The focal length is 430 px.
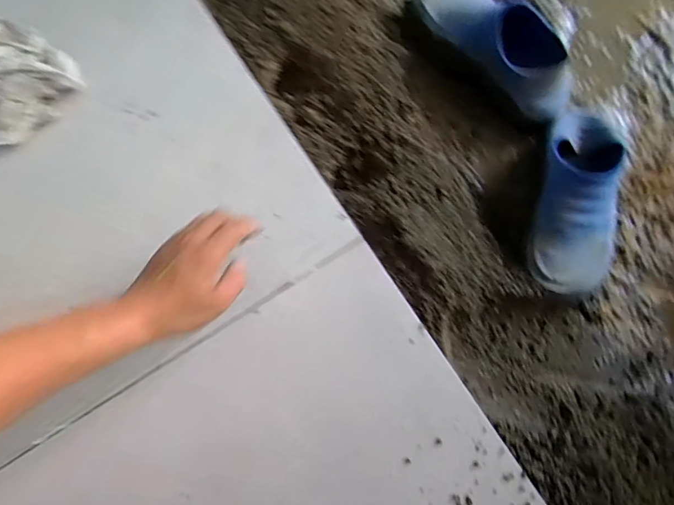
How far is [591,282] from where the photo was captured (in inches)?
19.98

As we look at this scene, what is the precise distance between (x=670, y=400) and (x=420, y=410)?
0.322 meters

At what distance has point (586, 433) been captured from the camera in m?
0.459

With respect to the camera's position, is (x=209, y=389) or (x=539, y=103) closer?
(x=209, y=389)

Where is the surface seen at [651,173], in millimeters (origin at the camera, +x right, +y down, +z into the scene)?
(431, -109, 569)

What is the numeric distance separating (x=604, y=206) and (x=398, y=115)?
10.72 inches

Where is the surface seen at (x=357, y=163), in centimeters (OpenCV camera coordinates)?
(2.7, -11.4, 55.5)

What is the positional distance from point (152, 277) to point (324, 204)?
199 mm

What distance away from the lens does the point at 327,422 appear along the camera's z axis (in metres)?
0.458

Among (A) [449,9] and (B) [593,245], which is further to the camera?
(A) [449,9]

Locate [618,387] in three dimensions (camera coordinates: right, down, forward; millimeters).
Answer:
(346, 166, 513)

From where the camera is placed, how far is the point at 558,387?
1.624 feet

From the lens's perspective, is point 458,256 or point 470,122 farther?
point 470,122

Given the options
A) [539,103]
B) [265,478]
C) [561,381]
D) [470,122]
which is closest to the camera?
[265,478]

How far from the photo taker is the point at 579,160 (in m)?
0.559

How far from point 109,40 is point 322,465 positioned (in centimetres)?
59.3

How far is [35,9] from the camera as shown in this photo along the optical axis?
23.53 inches

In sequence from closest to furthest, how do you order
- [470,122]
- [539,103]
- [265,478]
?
1. [265,478]
2. [539,103]
3. [470,122]

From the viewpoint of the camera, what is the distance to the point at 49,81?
558mm

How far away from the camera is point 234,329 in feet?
1.600

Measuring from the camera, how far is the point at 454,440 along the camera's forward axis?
1.457 feet

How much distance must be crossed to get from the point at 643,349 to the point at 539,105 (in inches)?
13.48

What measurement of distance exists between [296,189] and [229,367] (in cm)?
21.2
